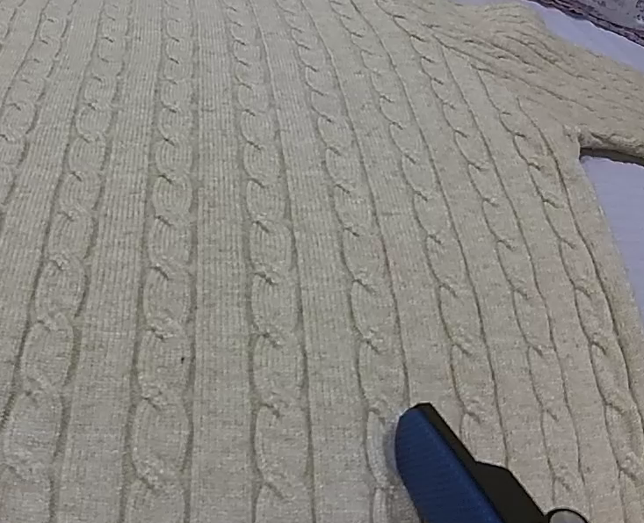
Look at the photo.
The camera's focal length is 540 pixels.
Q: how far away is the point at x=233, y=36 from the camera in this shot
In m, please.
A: 0.23 m
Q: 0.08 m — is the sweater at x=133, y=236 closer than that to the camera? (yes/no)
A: no
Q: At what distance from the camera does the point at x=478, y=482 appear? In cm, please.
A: 10 cm
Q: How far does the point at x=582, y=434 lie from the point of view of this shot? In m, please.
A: 0.15 m
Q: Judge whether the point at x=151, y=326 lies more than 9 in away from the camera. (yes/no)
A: no
